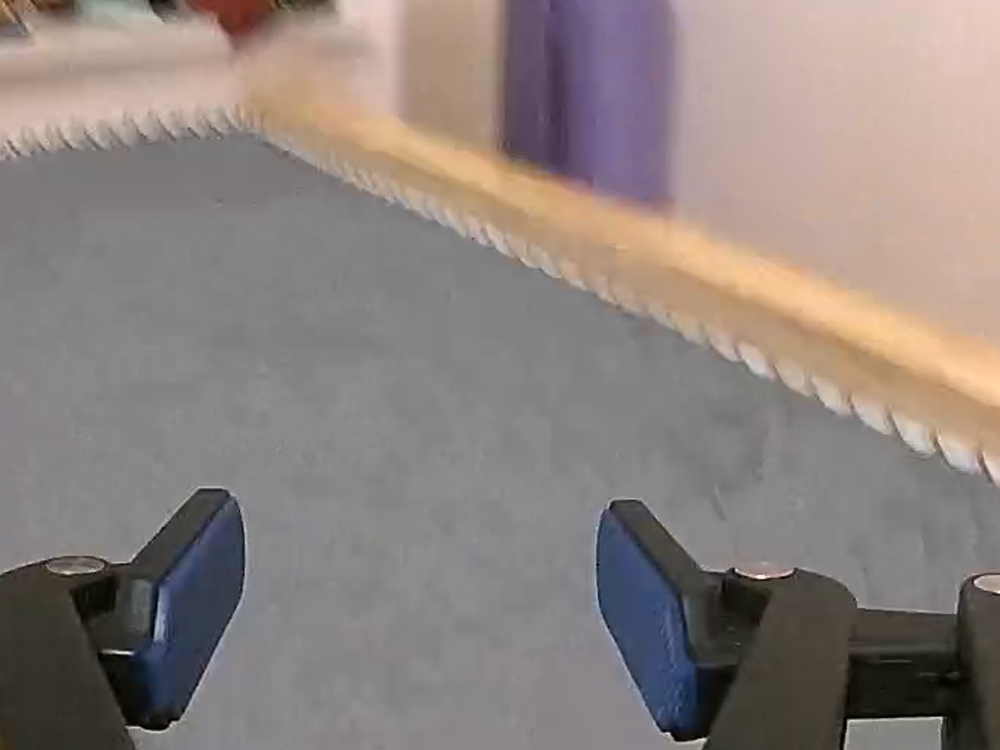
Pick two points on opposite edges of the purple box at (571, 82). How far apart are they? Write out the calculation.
Actual size ≈ 21.0 cm
Edge pixels: (500, 80), (673, 87)
Size in the image = √((673 − 500)² + (87 − 80)²) = 173 px
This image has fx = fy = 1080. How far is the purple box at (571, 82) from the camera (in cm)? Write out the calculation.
Distance = focal length × actual size ÷ size in the image = 1080 × 21.0 ÷ 173 = 131.1 cm
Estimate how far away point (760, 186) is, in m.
1.219
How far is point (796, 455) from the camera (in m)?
0.588
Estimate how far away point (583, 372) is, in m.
0.701
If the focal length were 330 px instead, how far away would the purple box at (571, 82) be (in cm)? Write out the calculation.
Distance = focal length × actual size ÷ size in the image = 330 × 21.0 ÷ 173 = 40.1 cm
